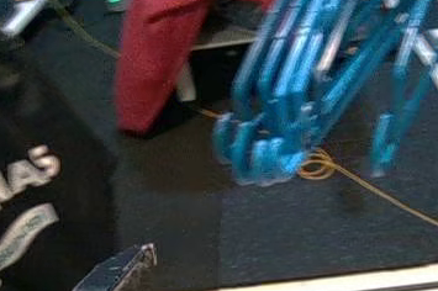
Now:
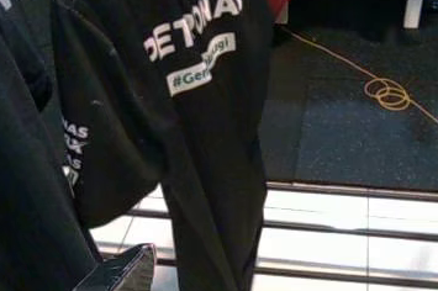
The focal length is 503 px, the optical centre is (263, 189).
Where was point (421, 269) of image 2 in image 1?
out of view
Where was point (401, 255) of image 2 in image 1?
out of view
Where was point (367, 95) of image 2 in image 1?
hidden
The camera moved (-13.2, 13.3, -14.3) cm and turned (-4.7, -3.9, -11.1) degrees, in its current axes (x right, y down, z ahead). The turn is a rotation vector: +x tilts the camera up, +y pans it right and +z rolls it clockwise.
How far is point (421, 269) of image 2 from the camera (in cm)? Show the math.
Match in image 1: out of view, so can't triangulate
Estimated depth ~ 107.4 cm
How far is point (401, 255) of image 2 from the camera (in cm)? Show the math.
Match in image 1: out of view, so can't triangulate
Estimated depth ~ 110.0 cm
